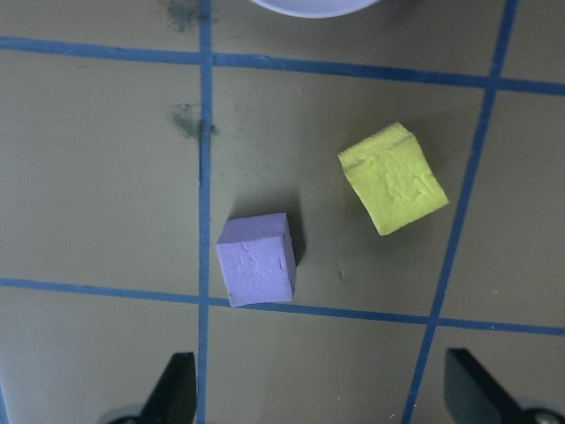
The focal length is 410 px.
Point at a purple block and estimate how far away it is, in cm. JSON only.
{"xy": [253, 246], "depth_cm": 33.6}
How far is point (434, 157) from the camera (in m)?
0.365
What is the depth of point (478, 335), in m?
0.431
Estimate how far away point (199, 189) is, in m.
0.382
